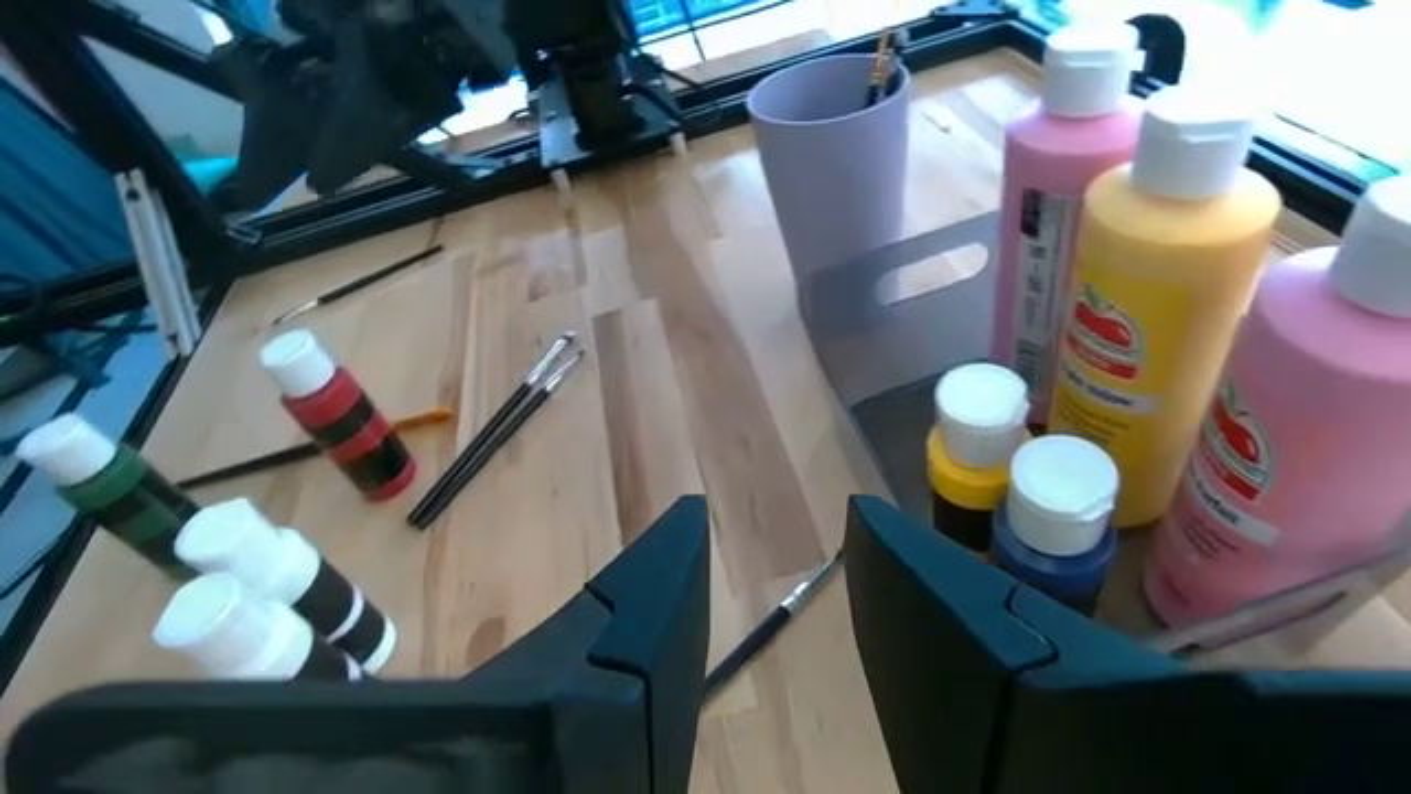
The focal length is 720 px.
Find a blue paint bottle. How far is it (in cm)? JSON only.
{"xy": [1054, 539], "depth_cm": 18.9}
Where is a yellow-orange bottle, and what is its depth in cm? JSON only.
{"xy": [1178, 208], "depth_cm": 19.7}
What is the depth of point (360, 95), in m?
0.324
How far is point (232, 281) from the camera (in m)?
0.623
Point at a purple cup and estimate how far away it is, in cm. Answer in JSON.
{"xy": [830, 142], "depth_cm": 33.8}
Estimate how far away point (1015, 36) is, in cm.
62.3
